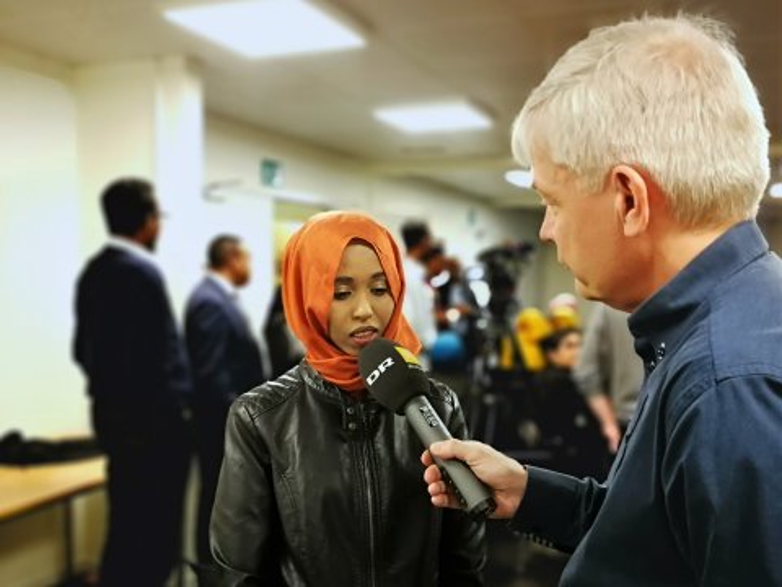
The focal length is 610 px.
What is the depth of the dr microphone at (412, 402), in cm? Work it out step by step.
Opposite edges: (365, 344), (494, 505)
Actual size parallel to the image plane: about 28.4 cm
Size in pixels = sqrt((494 - 365)^2 + (505 - 344)^2) = 206 px
Distance from the camera = focal length * actual size / size in pixels = 610 * 28.4 / 206 = 84.1 cm
